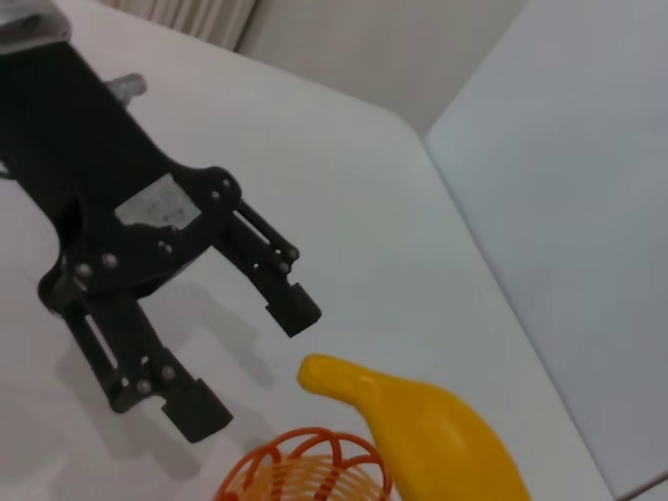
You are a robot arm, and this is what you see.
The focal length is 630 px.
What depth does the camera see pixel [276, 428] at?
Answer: 31.0 centimeters, roughly.
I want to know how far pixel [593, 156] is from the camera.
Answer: Approximately 49.3 centimeters.
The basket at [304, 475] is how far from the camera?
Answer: 27.5 centimeters, roughly.
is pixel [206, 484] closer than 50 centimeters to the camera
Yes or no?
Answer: yes
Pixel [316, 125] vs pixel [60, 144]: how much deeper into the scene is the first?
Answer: 33.4 centimeters, approximately.
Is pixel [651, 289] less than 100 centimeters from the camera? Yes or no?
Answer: yes
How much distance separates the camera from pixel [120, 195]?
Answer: Looks like 21.1 centimeters.
